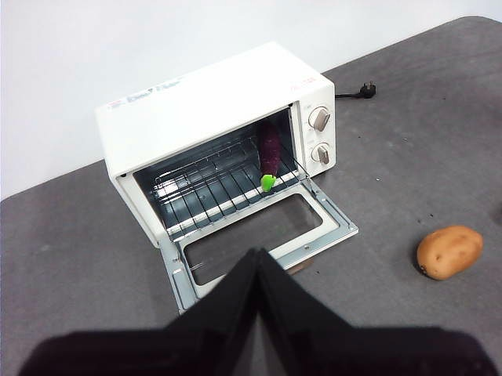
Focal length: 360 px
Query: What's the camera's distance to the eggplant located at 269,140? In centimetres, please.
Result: about 60.8 centimetres
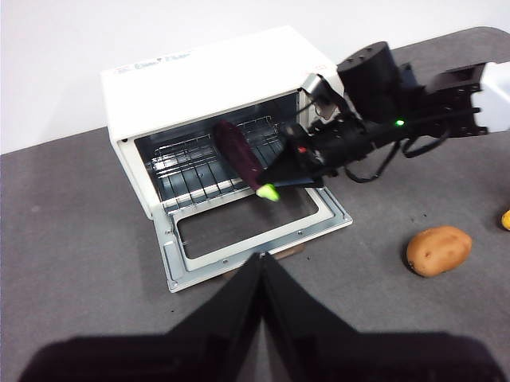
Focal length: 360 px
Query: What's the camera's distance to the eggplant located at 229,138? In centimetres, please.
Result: about 57.9 centimetres
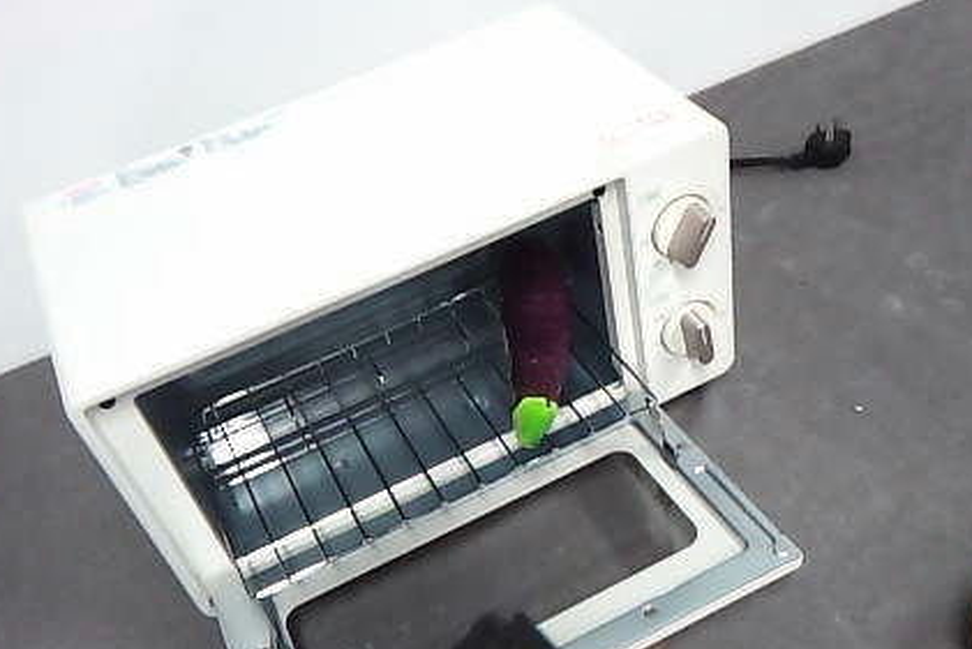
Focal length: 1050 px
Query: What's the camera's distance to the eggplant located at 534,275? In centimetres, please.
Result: about 61.6 centimetres
